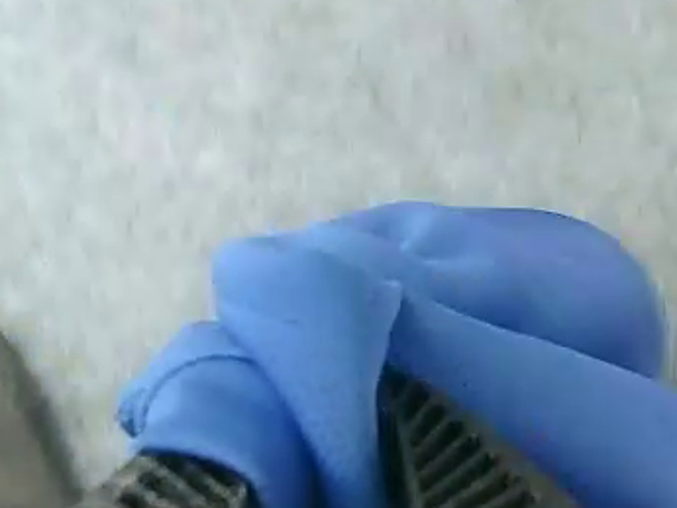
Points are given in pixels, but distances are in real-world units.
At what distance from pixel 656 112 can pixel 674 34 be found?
0.120 ft

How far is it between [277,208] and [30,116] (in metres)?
0.12

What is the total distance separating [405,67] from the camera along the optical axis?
0.37 meters

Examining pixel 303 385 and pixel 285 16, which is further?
pixel 285 16

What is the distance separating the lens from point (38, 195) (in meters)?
0.39

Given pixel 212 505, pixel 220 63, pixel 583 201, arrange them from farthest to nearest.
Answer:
pixel 220 63 → pixel 583 201 → pixel 212 505

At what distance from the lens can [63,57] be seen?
410 millimetres

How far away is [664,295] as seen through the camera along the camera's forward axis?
0.32 metres

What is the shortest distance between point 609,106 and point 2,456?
10.78 inches

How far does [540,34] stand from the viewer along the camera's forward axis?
0.37m

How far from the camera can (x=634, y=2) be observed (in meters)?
0.36

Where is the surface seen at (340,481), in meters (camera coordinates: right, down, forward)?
(0.000, 0.030, 0.119)

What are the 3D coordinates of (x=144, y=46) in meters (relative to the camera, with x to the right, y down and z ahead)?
(-0.087, -0.093, 0.403)

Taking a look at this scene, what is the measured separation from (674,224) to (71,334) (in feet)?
0.79

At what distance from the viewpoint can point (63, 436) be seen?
351 mm

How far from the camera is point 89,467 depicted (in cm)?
34.5
